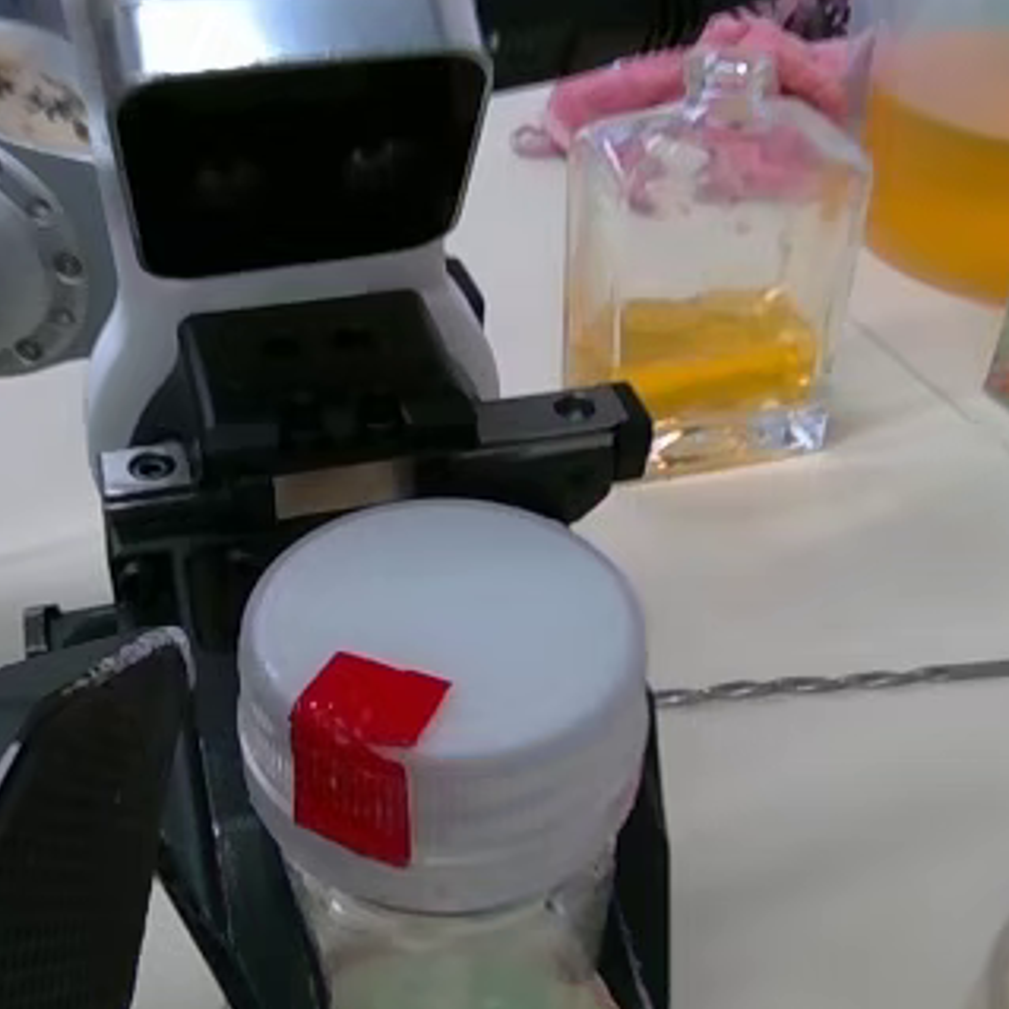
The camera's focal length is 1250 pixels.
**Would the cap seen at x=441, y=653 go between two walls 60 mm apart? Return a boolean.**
true

